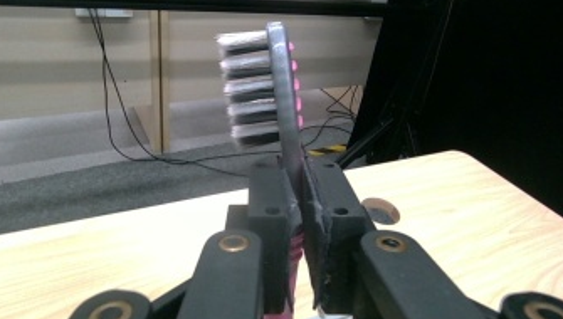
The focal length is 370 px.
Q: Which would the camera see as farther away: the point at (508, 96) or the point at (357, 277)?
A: the point at (508, 96)
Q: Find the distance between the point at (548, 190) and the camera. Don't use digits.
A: one hundred fourteen centimetres
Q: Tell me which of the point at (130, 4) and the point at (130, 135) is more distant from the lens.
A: the point at (130, 135)
